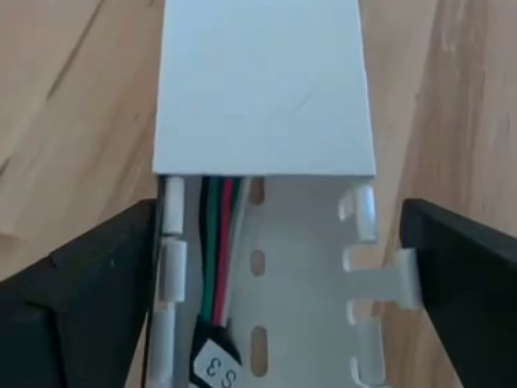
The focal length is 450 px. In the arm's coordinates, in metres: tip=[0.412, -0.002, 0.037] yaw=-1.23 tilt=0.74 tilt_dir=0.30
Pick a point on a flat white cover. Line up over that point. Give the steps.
Flat white cover: pixel (263, 46)
Where the gripper would land: (275, 249)
Offset right in the picture ≈ -0.007 m
Offset up in the picture ≈ 0.037 m
Picture right, in the arm's axes = (cos(yaw), sin(yaw)) = (cos(-1.23), sin(-1.23)) = (0.334, -0.942)
Picture up, in the arm's axes = (-sin(yaw), cos(yaw)) = (0.942, 0.334)
Move = offset right × picture right + offset up × picture up = -0.007 × (0.334, -0.942) + 0.037 × (0.942, 0.334) = (0.033, 0.019) m
Target = tip + move = (0.412, -0.002) + (0.033, 0.019) = (0.445, 0.017) m
Distance to move = √(0.033² + 0.019²) = 0.038 m
Already lined up (within 0.02 m)? 0.038 ≥ 0.02, so no
